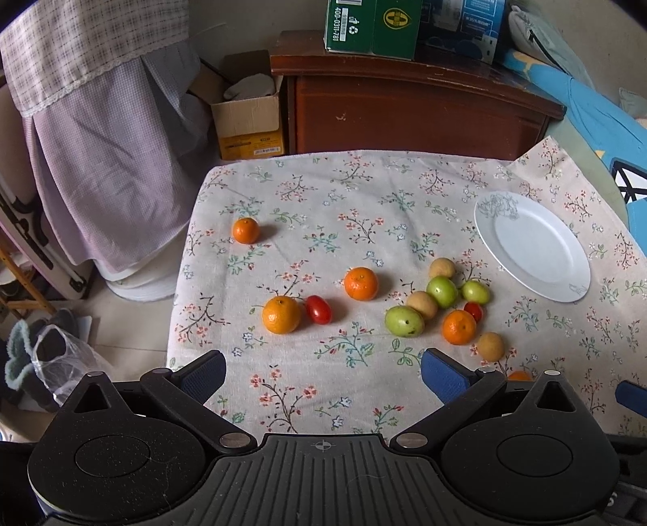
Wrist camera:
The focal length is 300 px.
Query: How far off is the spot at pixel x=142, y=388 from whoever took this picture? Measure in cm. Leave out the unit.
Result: 8.0
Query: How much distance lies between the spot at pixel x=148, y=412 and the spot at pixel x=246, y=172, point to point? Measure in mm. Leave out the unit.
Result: 386
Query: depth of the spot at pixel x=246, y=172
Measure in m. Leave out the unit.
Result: 0.407
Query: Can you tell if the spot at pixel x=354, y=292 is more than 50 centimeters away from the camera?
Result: No
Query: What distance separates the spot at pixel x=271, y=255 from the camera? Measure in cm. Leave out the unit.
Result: 32.5
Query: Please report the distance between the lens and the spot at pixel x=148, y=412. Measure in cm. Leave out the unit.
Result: 8.0
